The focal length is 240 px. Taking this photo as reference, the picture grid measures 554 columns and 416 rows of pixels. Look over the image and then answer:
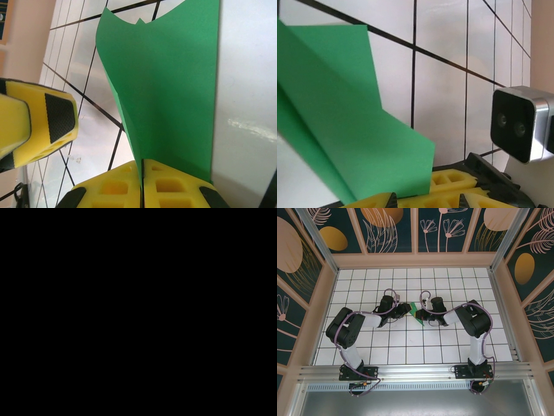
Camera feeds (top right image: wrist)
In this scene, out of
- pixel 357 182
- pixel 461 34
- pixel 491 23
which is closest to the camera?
pixel 357 182

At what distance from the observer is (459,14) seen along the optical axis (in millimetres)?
252

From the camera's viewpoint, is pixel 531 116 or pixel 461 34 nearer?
pixel 531 116

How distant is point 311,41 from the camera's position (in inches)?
4.60

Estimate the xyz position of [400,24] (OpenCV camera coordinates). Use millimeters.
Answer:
(-10, -55, 173)

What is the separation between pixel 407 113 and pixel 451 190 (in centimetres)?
6.3

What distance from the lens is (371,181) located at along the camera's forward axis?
0.13 metres

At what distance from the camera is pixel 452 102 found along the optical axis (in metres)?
0.24

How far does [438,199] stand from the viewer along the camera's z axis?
0.13 meters

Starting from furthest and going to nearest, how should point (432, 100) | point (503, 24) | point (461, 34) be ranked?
1. point (503, 24)
2. point (461, 34)
3. point (432, 100)

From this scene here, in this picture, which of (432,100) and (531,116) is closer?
(531,116)

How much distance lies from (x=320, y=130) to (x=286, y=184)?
0.03 m

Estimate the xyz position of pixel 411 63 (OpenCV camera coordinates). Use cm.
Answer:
(-0.3, -3.0, 18.3)

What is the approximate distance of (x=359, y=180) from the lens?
126 mm

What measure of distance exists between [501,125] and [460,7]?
0.496 ft

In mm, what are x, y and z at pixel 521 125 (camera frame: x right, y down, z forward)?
(63, 13, 142)

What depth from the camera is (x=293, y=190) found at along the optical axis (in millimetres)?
108

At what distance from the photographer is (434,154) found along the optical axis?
0.21 meters

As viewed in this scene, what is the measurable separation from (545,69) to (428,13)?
544 mm

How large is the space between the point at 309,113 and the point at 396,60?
2.97 inches

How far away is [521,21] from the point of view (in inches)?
19.84

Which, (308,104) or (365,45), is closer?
(308,104)

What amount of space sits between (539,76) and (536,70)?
2.0 cm
